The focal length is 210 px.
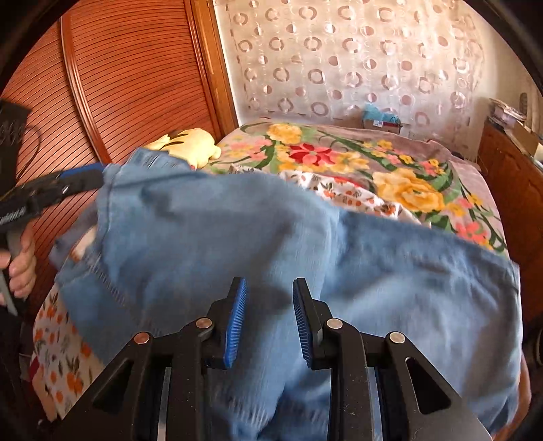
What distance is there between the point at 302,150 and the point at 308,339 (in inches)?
37.22

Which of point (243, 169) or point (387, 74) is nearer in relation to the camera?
point (243, 169)

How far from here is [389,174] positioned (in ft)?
2.39

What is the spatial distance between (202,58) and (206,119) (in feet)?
1.24

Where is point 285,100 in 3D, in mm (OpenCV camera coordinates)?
(146, -1220, 1672)

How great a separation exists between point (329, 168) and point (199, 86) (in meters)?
0.81

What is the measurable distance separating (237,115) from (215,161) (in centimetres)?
152.4

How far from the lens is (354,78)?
1.27 m

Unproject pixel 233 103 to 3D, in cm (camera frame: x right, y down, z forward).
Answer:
(-37.1, -135.7, 189.2)

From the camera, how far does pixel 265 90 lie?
1.66 metres

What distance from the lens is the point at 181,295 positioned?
0.457ft

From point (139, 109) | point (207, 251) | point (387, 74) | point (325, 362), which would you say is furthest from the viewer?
point (387, 74)

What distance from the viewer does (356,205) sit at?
0.58 m

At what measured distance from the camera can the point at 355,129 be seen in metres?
1.03

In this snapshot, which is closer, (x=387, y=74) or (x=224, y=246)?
(x=224, y=246)

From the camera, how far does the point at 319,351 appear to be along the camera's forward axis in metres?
0.07

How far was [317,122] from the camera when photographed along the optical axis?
170.2 centimetres

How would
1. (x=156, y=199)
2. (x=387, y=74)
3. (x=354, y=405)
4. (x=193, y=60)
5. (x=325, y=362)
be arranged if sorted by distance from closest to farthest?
(x=354, y=405) < (x=325, y=362) < (x=156, y=199) < (x=193, y=60) < (x=387, y=74)

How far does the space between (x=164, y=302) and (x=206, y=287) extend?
36mm

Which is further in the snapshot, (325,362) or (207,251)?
(207,251)

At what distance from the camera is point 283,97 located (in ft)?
5.44

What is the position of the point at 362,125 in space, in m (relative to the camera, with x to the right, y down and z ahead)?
(0.796, -0.932, 1.525)

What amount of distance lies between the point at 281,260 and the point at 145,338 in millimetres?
100
